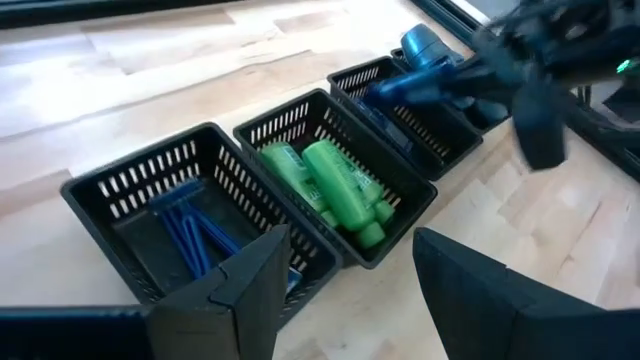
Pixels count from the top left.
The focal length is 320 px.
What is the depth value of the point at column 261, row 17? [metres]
0.454 m.
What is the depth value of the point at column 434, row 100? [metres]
0.347 m.
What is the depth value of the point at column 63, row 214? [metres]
0.243 m.
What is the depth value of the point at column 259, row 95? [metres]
0.372 m.
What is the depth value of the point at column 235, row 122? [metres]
0.340 m.
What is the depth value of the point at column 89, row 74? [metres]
0.313 m.
